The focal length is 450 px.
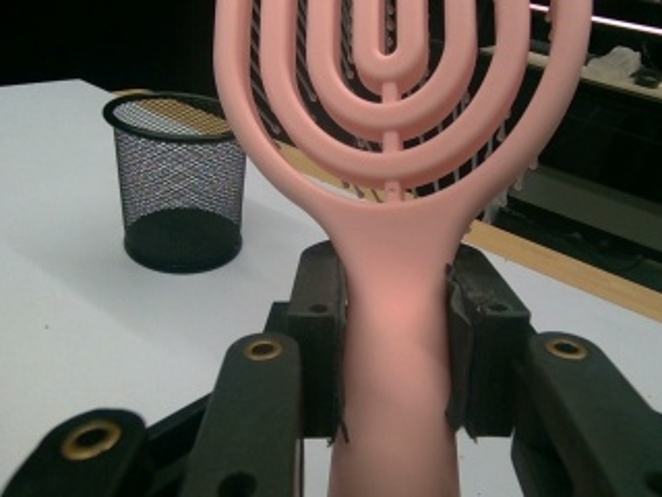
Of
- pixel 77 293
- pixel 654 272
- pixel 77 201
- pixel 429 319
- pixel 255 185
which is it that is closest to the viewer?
pixel 429 319

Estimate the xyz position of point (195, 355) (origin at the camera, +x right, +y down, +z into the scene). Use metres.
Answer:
(-0.074, 0.059, 0.251)

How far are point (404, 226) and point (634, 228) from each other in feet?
5.713

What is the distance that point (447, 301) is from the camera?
0.087 meters

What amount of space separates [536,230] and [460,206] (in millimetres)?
2072

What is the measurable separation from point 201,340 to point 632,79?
1.192 meters

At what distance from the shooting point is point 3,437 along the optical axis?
19.7cm

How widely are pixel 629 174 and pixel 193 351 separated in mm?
1650

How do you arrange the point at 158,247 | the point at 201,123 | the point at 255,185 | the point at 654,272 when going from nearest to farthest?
1. the point at 158,247
2. the point at 201,123
3. the point at 255,185
4. the point at 654,272

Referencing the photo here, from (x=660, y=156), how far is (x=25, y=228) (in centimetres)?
170.0

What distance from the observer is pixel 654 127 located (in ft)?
4.539

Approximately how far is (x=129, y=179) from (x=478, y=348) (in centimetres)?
26.5

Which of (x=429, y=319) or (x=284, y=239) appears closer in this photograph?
(x=429, y=319)

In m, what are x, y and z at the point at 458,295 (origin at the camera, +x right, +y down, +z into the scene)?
(0.024, 0.009, 0.084)

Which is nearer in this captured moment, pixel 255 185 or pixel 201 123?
pixel 201 123

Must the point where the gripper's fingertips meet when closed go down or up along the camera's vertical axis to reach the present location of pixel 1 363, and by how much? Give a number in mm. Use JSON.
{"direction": "down", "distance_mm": 48}

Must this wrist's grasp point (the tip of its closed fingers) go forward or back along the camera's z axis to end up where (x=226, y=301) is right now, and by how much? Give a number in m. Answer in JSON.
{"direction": "forward", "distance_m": 0.181}

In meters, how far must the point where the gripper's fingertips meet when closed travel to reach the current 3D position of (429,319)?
0.026

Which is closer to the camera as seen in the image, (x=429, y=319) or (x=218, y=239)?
(x=429, y=319)

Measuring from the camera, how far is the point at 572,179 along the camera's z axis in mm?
1535

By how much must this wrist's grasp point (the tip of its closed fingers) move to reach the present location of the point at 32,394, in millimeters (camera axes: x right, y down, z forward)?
(-154, 60, 104)

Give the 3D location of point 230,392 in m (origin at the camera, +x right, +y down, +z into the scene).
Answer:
(-0.013, 0.019, 0.061)

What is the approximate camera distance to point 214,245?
310mm

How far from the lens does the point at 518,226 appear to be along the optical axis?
195.5 centimetres

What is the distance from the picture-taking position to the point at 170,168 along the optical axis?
0.269 m

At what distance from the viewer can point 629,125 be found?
4.648 ft

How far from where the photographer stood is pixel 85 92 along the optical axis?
582mm
